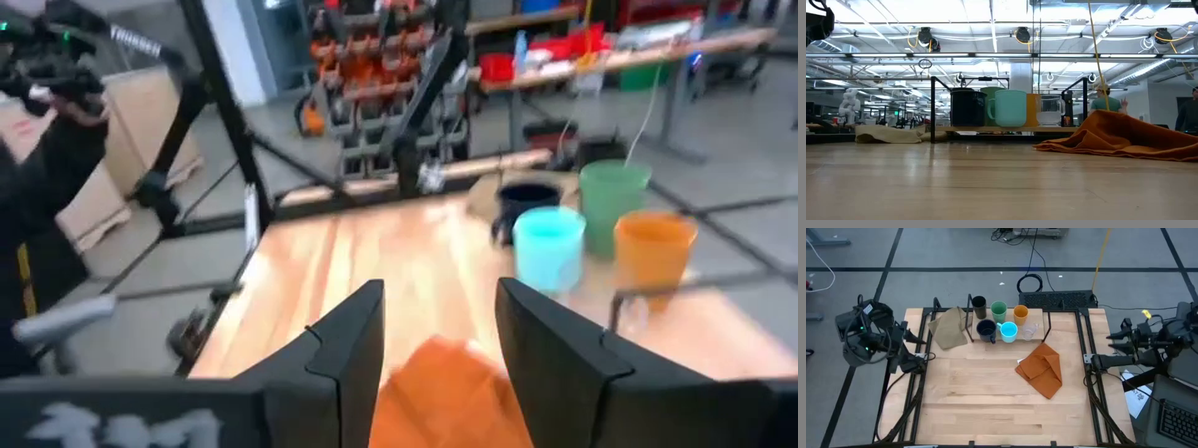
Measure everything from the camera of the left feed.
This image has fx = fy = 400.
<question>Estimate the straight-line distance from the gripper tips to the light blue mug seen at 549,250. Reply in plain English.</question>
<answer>The straight-line distance between the gripper tips and the light blue mug seen at 549,250 is 42.2 cm.</answer>
